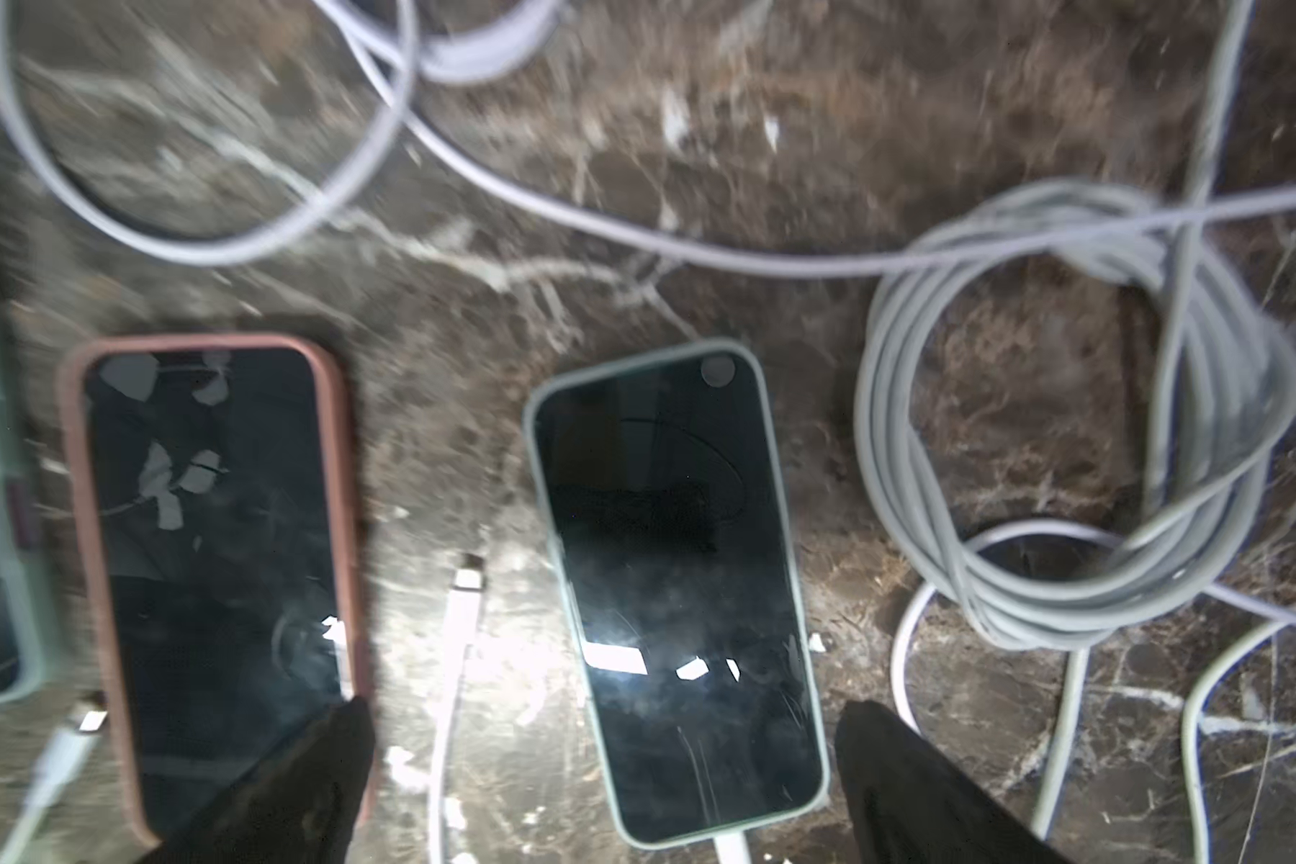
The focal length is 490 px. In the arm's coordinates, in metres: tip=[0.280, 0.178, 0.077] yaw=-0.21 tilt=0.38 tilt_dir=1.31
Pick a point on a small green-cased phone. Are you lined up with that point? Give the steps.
Small green-cased phone: pixel (676, 582)
Going straight down, the gripper lands at: (597, 600)
Gap right in the image ≈ 0.024 m
Gap up in the image ≈ 0.005 m
Image right, in the arm's axes = (cos(yaw), sin(yaw)) = (cos(-0.21), sin(-0.21)) = (0.978, -0.208)
Image up, in the arm's axes = (-sin(yaw), cos(yaw)) = (0.208, 0.978)
Move = gap right × image right + gap up × image up = 0.024 × (0.978, -0.208) + 0.005 × (0.208, 0.978) = (0.025, 0.000) m
Goal = tip + move = (0.280, 0.178) + (0.025, 0.000) = (0.305, 0.178) m
Distance to move = √(0.025² + 0.000²) = 0.025 m
Lined up (within 0.02 m)? 0.025 ≥ 0.02, so no
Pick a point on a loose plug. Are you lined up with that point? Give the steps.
Loose plug: pixel (464, 592)
Going straight down, the gripper lands at: (597, 600)
Gap right in the image ≈ -0.043 m
Gap up in the image ≈ 0.001 m
Image right, in the arm's axes = (cos(yaw), sin(yaw)) = (cos(-0.21), sin(-0.21)) = (0.978, -0.208)
Image up, in the arm's axes = (-sin(yaw), cos(yaw)) = (0.208, 0.978)
Move = gap right × image right + gap up × image up = -0.043 × (0.978, -0.208) + 0.001 × (0.208, 0.978) = (-0.042, 0.010) m
Goal = tip + move = (0.280, 0.178) + (-0.042, 0.010) = (0.238, 0.188) m
Distance to move = √((-0.042)² + 0.010²) = 0.043 m
Lined up (within 0.02 m)? 0.043 ≥ 0.02, so no
